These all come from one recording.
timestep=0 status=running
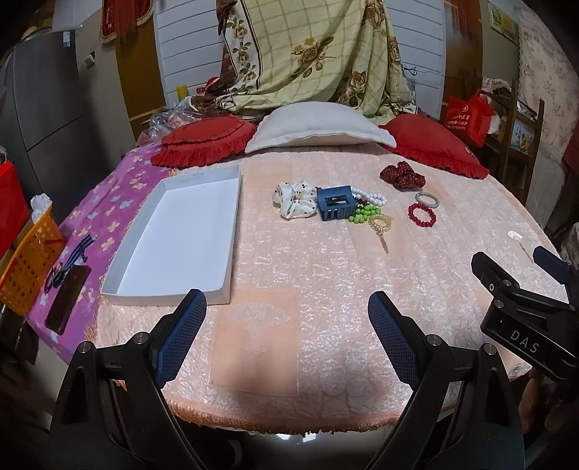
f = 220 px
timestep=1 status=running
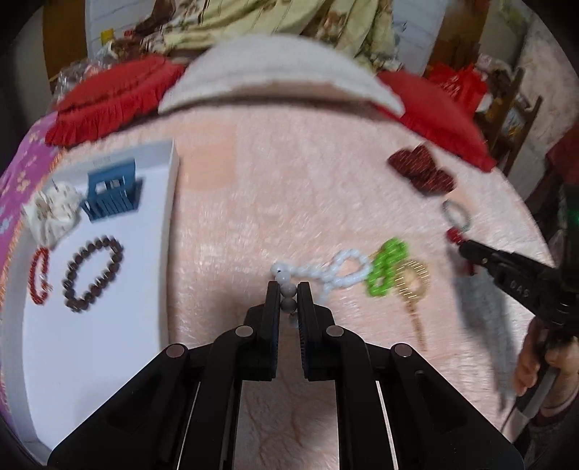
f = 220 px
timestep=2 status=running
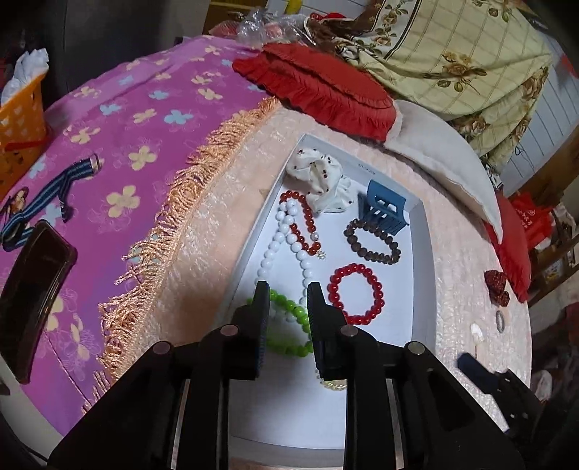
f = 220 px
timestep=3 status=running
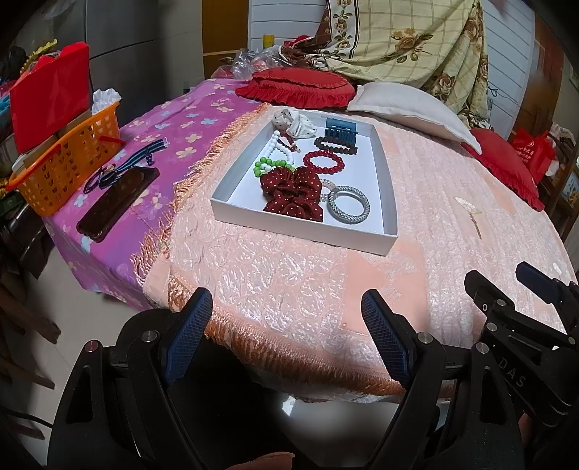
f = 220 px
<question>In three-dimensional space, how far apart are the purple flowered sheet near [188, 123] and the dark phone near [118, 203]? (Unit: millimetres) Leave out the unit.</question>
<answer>309</answer>
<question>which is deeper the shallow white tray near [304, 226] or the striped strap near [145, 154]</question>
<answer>striped strap</answer>
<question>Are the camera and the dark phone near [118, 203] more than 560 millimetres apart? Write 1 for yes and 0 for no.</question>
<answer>0</answer>
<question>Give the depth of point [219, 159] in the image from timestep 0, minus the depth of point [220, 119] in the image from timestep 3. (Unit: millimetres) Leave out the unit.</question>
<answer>116</answer>
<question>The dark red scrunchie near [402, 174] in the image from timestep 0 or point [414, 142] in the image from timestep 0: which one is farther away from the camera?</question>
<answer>point [414, 142] in the image from timestep 0</answer>
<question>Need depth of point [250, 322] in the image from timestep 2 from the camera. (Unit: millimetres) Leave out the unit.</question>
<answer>86</answer>
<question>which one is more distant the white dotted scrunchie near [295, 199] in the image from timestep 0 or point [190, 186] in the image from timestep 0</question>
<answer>point [190, 186] in the image from timestep 0</answer>
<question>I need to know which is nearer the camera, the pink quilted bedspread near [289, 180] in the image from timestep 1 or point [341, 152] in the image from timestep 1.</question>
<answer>pink quilted bedspread near [289, 180] in the image from timestep 1</answer>
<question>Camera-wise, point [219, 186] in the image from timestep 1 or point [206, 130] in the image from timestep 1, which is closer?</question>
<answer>point [219, 186] in the image from timestep 1</answer>
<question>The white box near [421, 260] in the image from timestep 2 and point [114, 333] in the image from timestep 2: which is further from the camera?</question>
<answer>white box near [421, 260] in the image from timestep 2</answer>
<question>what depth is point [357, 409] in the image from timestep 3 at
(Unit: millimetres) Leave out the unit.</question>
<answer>575</answer>
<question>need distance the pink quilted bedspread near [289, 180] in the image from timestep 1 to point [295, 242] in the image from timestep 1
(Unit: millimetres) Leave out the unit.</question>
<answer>78</answer>
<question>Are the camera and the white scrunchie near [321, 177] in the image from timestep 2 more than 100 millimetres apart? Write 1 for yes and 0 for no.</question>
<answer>1</answer>
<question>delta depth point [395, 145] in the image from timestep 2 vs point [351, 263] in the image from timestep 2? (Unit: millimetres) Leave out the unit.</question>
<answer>157</answer>
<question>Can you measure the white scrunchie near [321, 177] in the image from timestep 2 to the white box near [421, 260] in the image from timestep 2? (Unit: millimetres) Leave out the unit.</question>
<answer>176</answer>
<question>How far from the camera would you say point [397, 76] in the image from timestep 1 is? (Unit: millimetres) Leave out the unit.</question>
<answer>425</answer>
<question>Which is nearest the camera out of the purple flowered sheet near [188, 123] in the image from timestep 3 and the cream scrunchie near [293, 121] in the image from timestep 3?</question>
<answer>cream scrunchie</answer>
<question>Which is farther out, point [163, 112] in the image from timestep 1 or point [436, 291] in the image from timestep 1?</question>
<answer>point [163, 112] in the image from timestep 1</answer>
